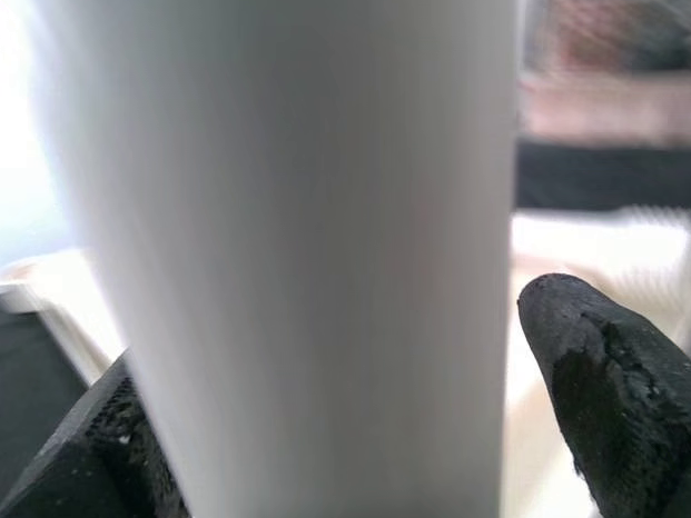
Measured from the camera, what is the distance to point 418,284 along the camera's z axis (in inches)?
2.46

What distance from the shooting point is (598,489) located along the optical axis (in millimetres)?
67

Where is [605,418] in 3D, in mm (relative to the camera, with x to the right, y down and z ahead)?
(39, 24, 67)

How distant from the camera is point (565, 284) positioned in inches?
3.65

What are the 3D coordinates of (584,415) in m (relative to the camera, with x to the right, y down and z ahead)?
(0.038, 0.025, 0.071)

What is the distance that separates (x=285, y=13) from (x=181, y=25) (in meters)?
0.01

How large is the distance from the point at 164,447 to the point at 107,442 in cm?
1.0

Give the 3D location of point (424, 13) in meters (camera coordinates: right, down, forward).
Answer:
(0.010, -0.030, 0.055)

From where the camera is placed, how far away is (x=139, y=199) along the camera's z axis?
0.193ft

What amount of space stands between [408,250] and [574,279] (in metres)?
0.05

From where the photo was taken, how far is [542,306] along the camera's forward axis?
90 millimetres

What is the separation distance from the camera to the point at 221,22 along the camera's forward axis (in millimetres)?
50

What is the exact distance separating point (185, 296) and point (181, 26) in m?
0.03

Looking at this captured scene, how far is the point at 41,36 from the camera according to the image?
5.1 cm

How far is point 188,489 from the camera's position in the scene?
70 mm

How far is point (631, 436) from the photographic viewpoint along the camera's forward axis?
0.06 m

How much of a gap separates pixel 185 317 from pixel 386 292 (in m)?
0.03

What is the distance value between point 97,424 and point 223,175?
1.59 inches
